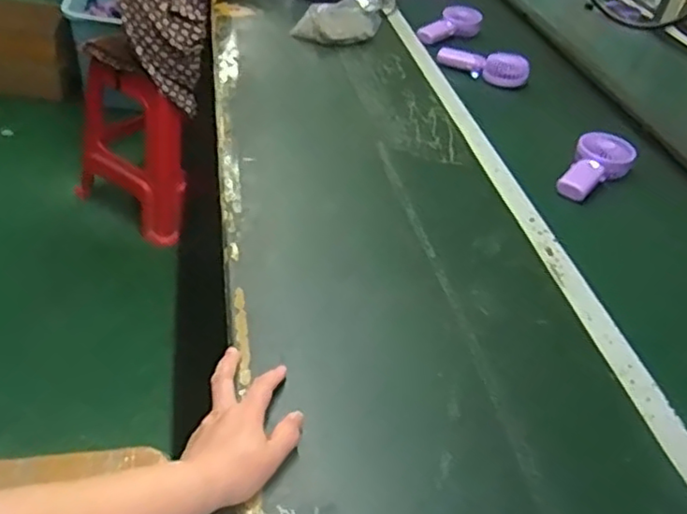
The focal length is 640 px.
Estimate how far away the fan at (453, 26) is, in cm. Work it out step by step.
Edges: (416, 31), (483, 18)
True span ≈ 15.0 cm
Span in pixels = √((483 - 416)² + (31 - 18)²) = 68 px
Distance = focal length · true span / span in pixels = 640 · 15.0 / 68 = 141.2 cm
